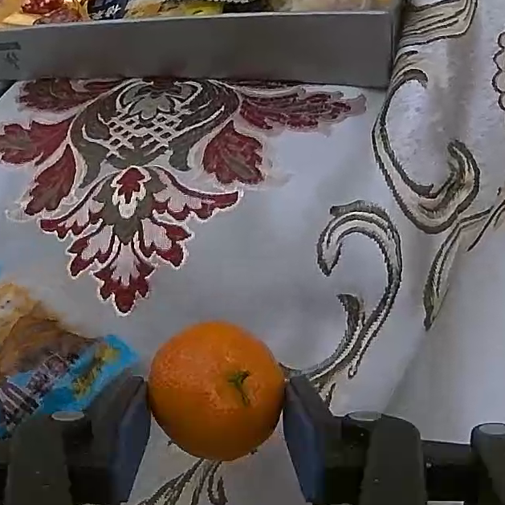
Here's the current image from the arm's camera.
Q1. Which side of the frame, right or left, holds the snack packet located at 24,366?
A1. left

Q2. In a mirror-image copy of the picture, is the snack packet located at 24,366 farther left than the orange located at 216,388?
A2. no

Q3. If something moved straight from the lens to each object at the same pace, which trip, to the snack packet located at 24,366 or the orange located at 216,388, would be quicker?
A3. the orange

